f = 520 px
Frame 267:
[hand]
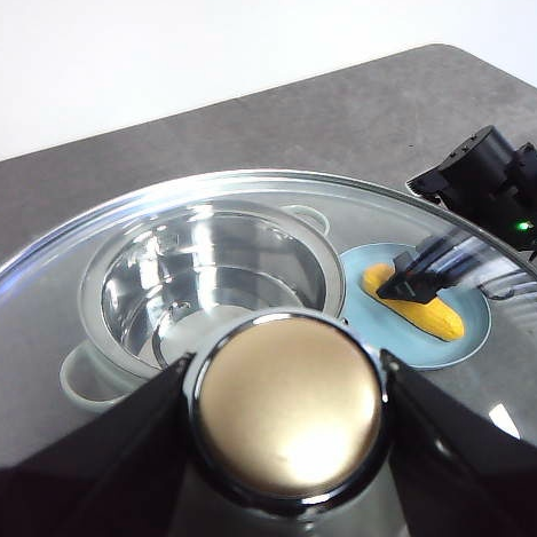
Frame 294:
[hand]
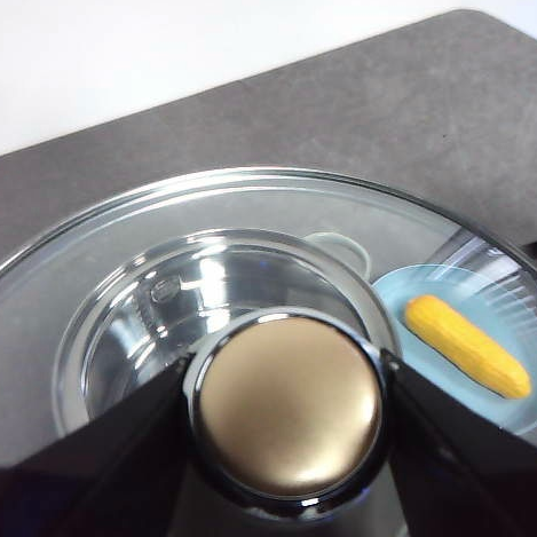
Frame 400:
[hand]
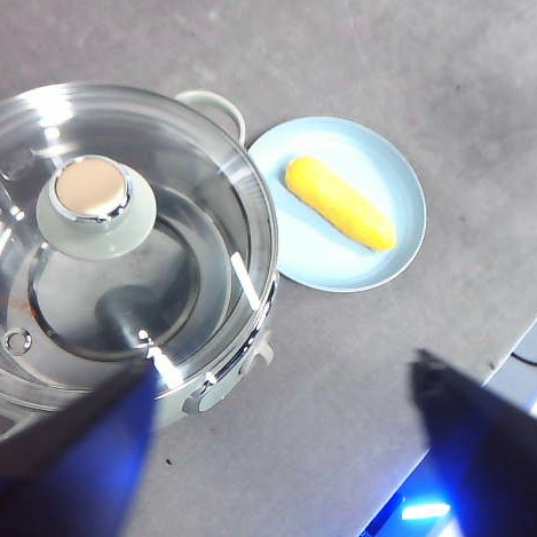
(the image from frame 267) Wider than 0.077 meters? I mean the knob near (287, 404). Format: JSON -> {"estimate": false}
